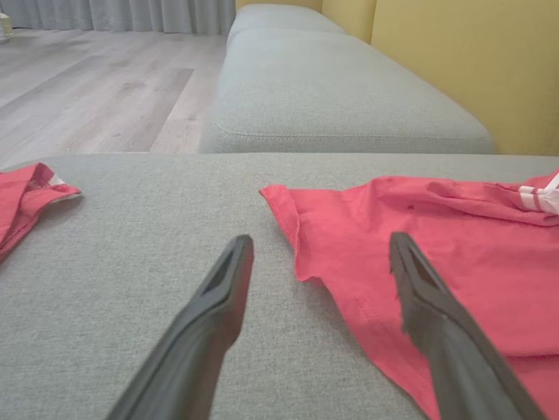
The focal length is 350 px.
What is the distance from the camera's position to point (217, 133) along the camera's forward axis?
0.61m

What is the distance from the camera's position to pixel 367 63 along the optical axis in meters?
0.92

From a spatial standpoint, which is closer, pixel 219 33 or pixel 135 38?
pixel 135 38

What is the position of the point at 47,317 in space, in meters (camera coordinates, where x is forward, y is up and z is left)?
(0.223, -0.066, 0.141)

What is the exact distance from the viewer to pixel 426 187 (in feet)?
0.96

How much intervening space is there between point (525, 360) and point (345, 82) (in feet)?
2.15

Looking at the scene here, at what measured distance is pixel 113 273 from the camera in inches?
9.88

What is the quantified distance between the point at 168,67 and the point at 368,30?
1361 millimetres

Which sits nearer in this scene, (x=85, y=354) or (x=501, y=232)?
(x=85, y=354)

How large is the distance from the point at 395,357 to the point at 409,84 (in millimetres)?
741

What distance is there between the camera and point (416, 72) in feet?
3.42

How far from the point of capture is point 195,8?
11.017 feet

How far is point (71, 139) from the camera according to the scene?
52.78 inches

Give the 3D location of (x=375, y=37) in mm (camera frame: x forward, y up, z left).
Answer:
(1424, 728, -404)

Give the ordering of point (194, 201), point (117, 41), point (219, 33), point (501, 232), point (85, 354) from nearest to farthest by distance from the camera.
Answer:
point (85, 354)
point (501, 232)
point (194, 201)
point (117, 41)
point (219, 33)

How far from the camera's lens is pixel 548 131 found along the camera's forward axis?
57.1 centimetres

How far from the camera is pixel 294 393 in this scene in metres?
0.18

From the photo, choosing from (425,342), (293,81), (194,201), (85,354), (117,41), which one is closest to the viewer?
(425,342)

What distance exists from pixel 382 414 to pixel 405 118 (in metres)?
0.56

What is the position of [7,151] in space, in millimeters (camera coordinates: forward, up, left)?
(1247, 197, 918)

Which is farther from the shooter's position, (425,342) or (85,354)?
(85,354)

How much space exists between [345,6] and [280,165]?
1.81 metres

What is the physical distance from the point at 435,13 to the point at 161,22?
3173 millimetres
